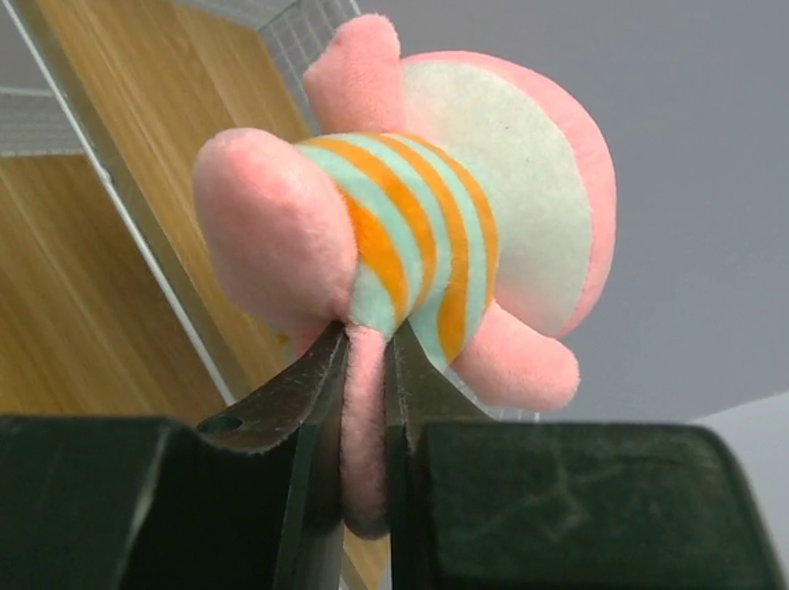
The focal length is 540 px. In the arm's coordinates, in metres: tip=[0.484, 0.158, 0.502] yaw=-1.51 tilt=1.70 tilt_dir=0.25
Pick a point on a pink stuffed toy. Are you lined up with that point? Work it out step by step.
Pink stuffed toy: at (449, 208)
Where the gripper would land if it went straight down: (371, 324)
Gap right in the picture ≈ -0.011 m, ignoring height (the point only appears right of the landing spot because of the viewpoint)
Gap up in the picture ≈ 0.017 m
Picture right, in the arm's axes = (cos(yaw), sin(yaw)) = (cos(-1.51), sin(-1.51)) = (0.061, -0.998)
Picture up, in the arm's axes = (-sin(yaw), cos(yaw)) = (0.998, 0.061)
Move = gap right × picture right + gap up × picture up = -0.011 × (0.061, -0.998) + 0.017 × (0.998, 0.061) = (0.016, 0.012) m
New position = tip + move = (0.484, 0.158) + (0.016, 0.012) = (0.500, 0.170) m
Distance to move = √(0.016² + 0.012²) = 0.02000 m
Lined up (within 0.02 m)? 0.02000 ≥ 0.02, so no
